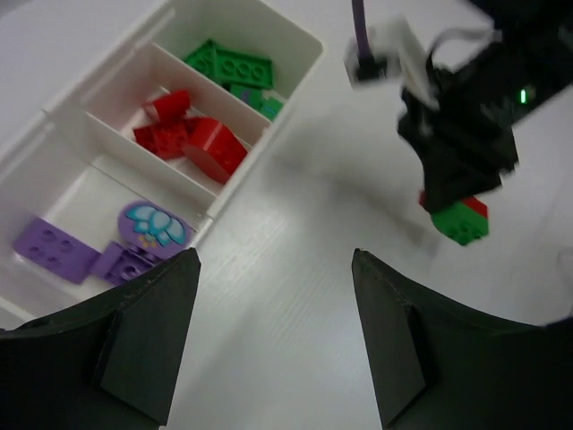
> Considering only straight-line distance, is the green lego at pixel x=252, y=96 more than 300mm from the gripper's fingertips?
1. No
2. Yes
1
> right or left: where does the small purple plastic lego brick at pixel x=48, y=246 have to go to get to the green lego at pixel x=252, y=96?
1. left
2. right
2
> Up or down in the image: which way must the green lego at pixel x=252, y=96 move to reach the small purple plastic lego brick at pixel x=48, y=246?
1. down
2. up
1
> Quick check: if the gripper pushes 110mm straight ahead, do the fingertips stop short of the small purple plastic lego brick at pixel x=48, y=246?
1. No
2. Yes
1
